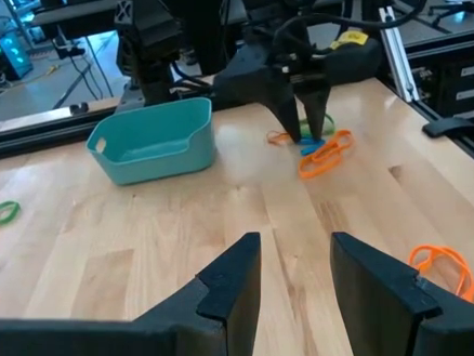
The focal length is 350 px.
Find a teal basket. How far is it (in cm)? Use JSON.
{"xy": [150, 142], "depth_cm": 49.8}
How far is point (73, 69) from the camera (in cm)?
401.9
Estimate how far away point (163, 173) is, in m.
0.434
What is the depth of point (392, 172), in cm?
38.0
